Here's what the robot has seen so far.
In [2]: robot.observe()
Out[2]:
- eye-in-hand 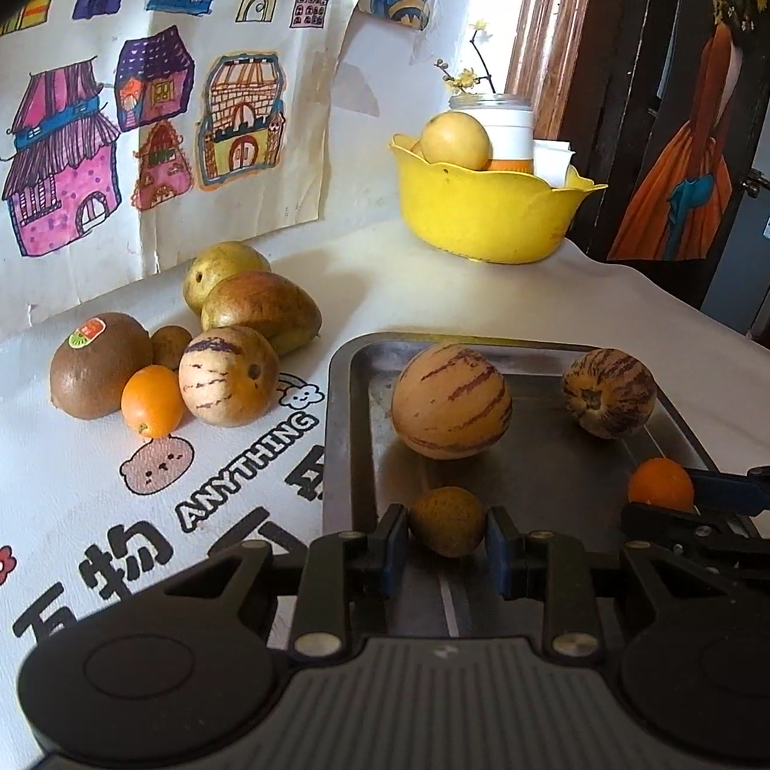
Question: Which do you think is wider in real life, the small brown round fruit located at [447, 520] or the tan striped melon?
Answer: the tan striped melon

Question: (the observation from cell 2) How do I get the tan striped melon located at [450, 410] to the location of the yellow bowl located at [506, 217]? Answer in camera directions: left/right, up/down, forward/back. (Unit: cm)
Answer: 5.0 cm right, 16.4 cm up and 16.9 cm forward

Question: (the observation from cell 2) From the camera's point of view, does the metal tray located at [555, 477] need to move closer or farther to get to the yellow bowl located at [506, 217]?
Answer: farther

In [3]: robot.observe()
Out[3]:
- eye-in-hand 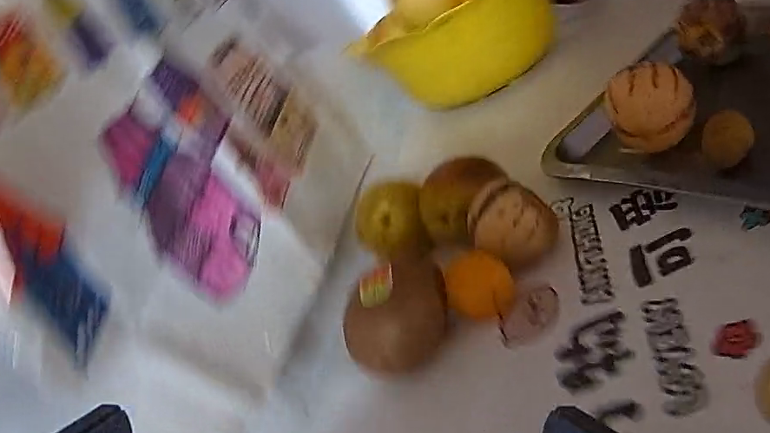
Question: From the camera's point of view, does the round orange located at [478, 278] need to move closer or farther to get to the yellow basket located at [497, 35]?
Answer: farther

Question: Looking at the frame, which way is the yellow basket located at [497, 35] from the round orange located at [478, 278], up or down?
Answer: up

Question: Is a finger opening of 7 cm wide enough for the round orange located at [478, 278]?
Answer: yep

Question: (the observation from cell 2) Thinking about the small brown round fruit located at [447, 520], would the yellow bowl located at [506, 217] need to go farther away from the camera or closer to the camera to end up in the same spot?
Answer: closer

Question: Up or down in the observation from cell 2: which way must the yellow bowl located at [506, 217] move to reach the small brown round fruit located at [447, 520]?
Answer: down

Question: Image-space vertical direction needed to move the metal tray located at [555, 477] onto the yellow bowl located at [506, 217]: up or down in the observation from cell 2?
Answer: up

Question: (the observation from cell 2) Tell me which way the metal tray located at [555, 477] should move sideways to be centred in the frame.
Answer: left

